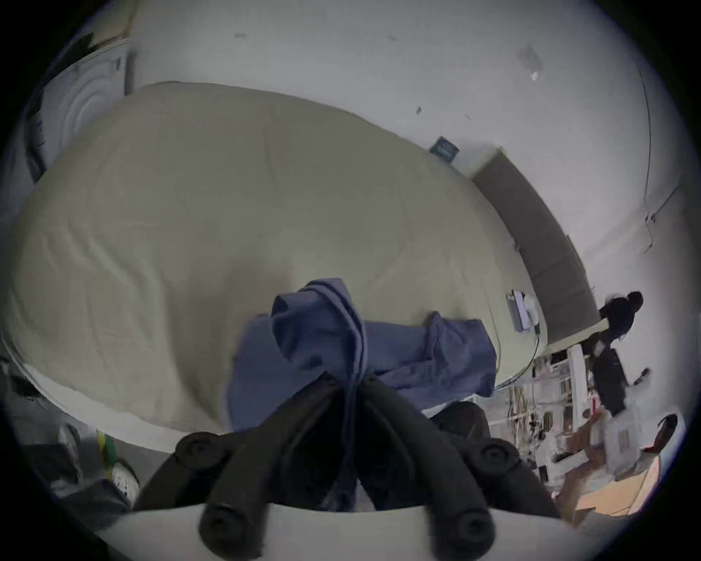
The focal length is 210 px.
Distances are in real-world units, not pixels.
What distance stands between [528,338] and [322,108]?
4.133 ft

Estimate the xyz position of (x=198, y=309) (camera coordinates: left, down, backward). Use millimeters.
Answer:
(193, 35, -214)

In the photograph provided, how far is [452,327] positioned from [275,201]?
41.2cm

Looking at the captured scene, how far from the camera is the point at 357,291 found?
335 mm

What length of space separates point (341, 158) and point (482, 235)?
60.1 centimetres

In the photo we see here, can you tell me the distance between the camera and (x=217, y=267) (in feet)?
0.816

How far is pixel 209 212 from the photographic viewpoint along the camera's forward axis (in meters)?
0.273

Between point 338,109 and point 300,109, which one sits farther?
point 338,109

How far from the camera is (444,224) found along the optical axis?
1.939 ft

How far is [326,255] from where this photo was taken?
338mm

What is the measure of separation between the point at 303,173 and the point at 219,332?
1.171 ft

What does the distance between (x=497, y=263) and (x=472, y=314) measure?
363 millimetres

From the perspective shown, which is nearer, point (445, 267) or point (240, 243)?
point (240, 243)

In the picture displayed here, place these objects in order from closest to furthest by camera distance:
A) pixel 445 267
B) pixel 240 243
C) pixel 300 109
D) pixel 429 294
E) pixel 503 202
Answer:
pixel 240 243 < pixel 429 294 < pixel 445 267 < pixel 300 109 < pixel 503 202

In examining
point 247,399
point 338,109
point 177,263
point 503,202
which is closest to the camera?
point 247,399

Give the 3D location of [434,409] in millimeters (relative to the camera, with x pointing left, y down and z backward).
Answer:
(-171, 263, -350)

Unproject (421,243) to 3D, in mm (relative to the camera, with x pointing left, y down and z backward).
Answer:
(-172, -91, -480)

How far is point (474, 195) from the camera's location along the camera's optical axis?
933mm

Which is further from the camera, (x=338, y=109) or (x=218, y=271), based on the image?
(x=338, y=109)

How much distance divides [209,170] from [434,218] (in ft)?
1.930

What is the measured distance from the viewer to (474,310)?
1.543ft

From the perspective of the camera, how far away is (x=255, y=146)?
0.383 m

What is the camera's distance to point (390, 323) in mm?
324
